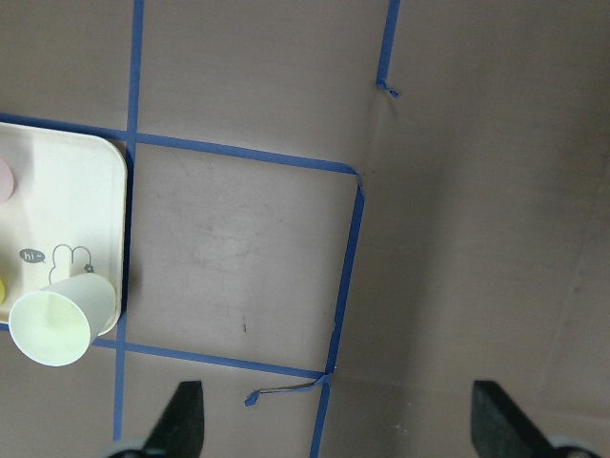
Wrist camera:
Identify whether the white cup @ [55, 320] is left or right of the gripper in the image. -> left
What's the depth to the white cup @ [55, 320] (centimeters)? -> 46.6
